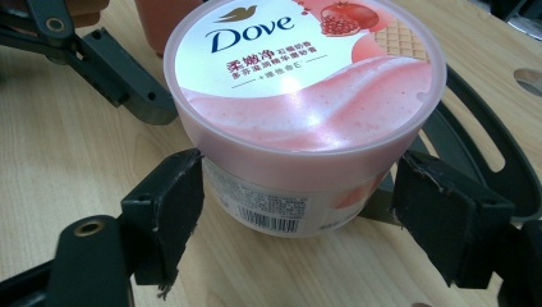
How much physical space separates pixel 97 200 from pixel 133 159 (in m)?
0.036

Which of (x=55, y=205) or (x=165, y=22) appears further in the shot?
(x=165, y=22)

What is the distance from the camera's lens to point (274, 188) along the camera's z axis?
0.076 meters

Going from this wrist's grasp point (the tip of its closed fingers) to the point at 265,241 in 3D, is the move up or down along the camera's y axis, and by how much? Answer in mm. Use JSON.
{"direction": "down", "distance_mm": 47}

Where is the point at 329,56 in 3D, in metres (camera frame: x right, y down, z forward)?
(0.017, -0.028, 0.080)

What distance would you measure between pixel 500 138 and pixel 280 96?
0.205 metres

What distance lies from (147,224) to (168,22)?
215mm

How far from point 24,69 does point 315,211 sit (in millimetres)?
291

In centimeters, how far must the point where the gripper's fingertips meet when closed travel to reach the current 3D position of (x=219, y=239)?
8.9

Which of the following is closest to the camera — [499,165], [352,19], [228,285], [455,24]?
[352,19]

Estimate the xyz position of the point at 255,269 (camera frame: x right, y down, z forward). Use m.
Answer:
(-0.009, 0.070, 0.168)

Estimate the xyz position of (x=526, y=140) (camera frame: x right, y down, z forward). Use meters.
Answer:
(0.233, -0.013, 0.250)

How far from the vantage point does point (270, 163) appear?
0.067 meters

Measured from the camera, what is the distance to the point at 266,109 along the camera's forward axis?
0.071 metres

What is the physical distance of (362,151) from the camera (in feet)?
0.210

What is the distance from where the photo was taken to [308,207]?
83mm

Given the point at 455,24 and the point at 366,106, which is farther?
the point at 455,24

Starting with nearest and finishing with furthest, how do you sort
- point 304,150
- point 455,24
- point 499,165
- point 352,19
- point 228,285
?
point 304,150
point 352,19
point 228,285
point 499,165
point 455,24

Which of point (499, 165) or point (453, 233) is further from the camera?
point (499, 165)

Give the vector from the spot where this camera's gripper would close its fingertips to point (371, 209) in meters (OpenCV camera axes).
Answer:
(0.057, 0.027, 0.067)

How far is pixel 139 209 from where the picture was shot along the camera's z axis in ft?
0.199

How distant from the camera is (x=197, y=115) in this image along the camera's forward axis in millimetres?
71

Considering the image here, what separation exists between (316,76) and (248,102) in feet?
0.068

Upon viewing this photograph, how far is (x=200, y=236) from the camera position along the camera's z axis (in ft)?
0.578

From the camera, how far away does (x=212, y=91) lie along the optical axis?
0.245ft

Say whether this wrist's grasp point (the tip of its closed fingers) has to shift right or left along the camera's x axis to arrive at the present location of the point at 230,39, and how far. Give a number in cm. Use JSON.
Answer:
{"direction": "left", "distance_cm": 2.1}

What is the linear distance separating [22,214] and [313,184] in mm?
198
